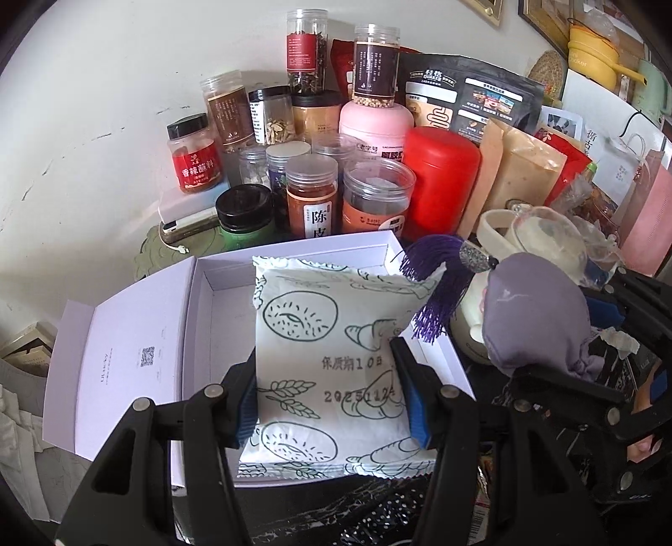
Along the camera's viewing axis, the point at (375, 411) is 7.6 centimeters out.
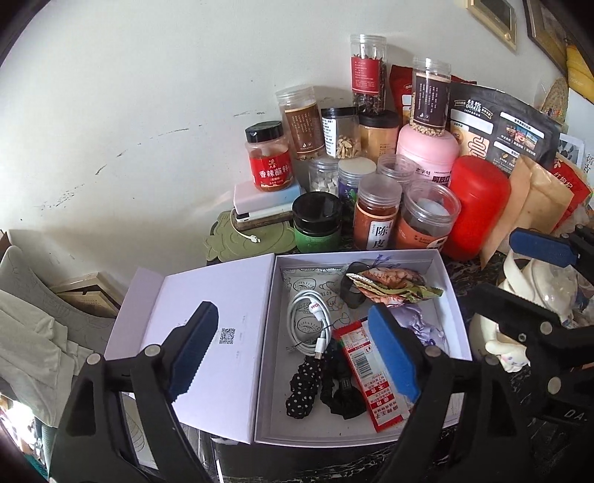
Along the camera's viewing axis, the point at (310, 283) is 27.2 centimeters out.
